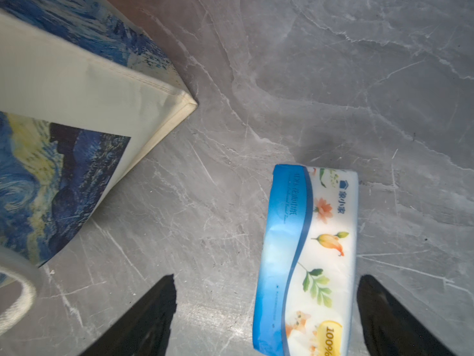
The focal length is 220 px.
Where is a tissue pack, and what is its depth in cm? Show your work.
Position in the image: (305, 296)
Edges: (261, 260), (354, 269)
Size in pixels = √((354 − 261)² + (269 − 260)²) = 93 px
True size ≈ 6.7 cm
Depth = focal length × true size / size in pixels = 220 × 6.7 / 93 = 15.8 cm
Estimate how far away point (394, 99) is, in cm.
24.7
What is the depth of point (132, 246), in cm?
28.7
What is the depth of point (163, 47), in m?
0.319
